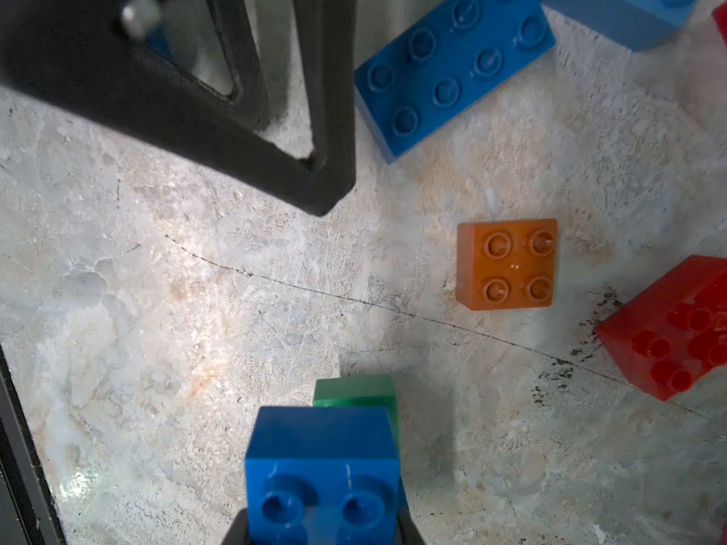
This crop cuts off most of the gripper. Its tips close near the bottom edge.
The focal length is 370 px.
Q: Should the end effector go left or right so it's aligned with the small blue square brick at (x=637, y=20)? Answer in a sentence.
A: Measured against the claw, the small blue square brick at (x=637, y=20) lies right.
Q: How much space is there between your fingertips and the orange brick at (x=506, y=253)? Roughly is fine. Tell me briefly.
A: Distance from the fingertips to the orange brick at (x=506, y=253): 4in.
Q: Report the distance the small blue square brick at (x=637, y=20) lies ahead of the fingertips along the gripper's heading. Roughly is fine. Answer in a sentence.
A: Counting only the direction the gripper points, the small blue square brick at (x=637, y=20) is ahead of the jaw tips by 4in.
